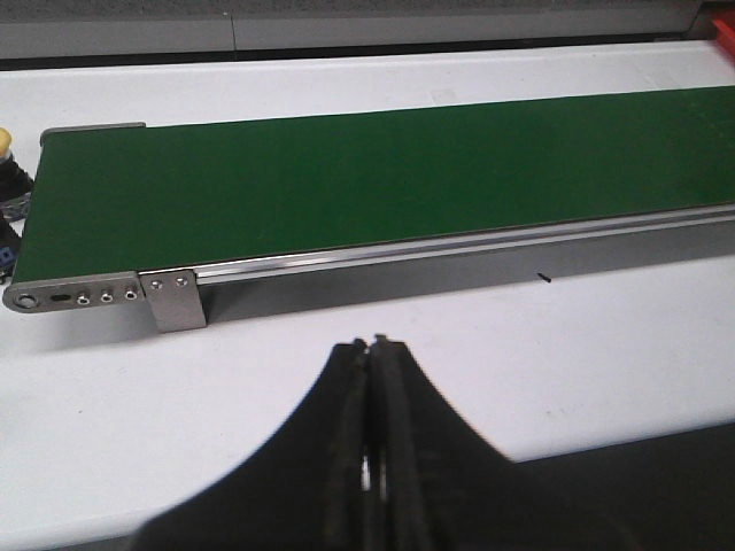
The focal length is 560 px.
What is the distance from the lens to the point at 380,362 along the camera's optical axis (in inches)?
4.22

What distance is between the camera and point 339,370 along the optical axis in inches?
4.17

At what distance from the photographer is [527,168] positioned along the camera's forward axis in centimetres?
45.6

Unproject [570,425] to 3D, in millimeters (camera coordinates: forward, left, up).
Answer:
(393, -140, -121)

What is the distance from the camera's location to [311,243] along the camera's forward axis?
391 mm

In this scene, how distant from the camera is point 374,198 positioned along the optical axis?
424mm

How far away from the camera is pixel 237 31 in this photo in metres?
0.629

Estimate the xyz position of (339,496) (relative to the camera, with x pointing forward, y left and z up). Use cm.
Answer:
(6.5, 0.3, -2.8)

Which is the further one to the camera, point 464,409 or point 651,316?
point 651,316

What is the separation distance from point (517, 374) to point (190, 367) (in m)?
0.236

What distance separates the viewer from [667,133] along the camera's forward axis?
499 millimetres

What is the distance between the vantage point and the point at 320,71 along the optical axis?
0.646 metres

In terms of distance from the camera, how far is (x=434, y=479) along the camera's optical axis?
2.74 inches

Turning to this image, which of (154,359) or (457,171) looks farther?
(457,171)

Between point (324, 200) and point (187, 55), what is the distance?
33.3 centimetres

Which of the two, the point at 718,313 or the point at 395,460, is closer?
the point at 395,460

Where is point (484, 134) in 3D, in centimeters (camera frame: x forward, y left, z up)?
(48.1, -9.9, 9.8)

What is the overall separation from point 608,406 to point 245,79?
483 mm

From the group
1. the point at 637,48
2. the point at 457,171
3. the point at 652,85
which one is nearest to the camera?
the point at 457,171

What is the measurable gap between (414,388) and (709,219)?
450 millimetres

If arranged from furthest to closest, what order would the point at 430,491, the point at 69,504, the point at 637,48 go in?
the point at 637,48, the point at 69,504, the point at 430,491

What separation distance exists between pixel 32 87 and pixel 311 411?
0.632 m

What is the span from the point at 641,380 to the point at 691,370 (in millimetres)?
44
